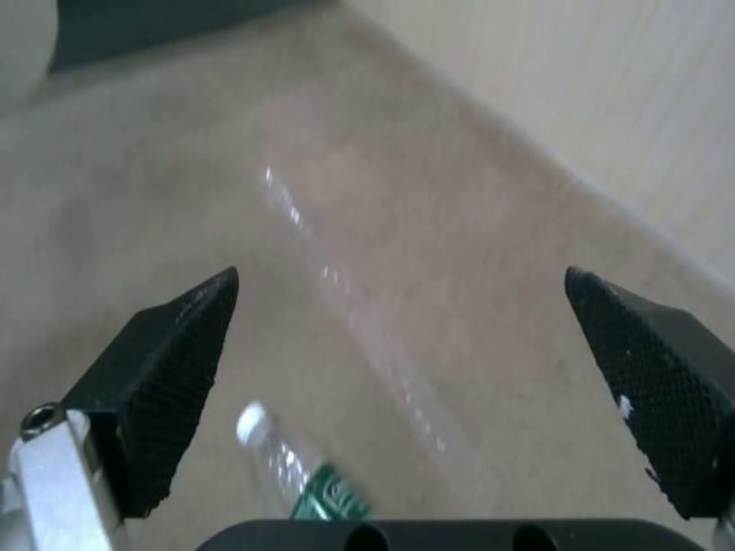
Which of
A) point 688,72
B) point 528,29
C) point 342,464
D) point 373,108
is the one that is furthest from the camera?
point 373,108

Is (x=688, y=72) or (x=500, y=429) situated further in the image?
(x=688, y=72)

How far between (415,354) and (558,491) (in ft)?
0.614

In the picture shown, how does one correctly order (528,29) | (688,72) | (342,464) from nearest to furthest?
(342,464), (688,72), (528,29)

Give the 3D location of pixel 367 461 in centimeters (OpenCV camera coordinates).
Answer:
(0.1, 14.6, 39.2)

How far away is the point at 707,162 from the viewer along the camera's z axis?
1.667 feet

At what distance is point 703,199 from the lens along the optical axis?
529 millimetres

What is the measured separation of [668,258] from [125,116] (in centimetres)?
95.0

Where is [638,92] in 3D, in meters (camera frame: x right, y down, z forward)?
(0.400, -0.203, 0.539)

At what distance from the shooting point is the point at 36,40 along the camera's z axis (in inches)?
25.86

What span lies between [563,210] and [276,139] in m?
0.508

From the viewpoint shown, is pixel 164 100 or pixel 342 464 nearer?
pixel 342 464

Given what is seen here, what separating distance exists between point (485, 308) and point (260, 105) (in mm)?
514

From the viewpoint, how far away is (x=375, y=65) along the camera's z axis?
839mm

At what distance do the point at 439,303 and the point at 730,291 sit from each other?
0.447m

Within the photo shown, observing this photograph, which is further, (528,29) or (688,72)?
(528,29)

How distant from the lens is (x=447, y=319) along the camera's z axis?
0.494 metres

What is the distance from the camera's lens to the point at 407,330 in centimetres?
48.0

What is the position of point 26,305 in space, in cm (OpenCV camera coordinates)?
(-41.7, 2.7, 45.7)

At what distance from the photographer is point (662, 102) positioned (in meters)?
0.521

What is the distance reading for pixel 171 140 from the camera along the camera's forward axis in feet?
2.148

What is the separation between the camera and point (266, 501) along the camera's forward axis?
0.363 meters

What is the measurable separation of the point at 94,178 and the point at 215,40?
0.403 m
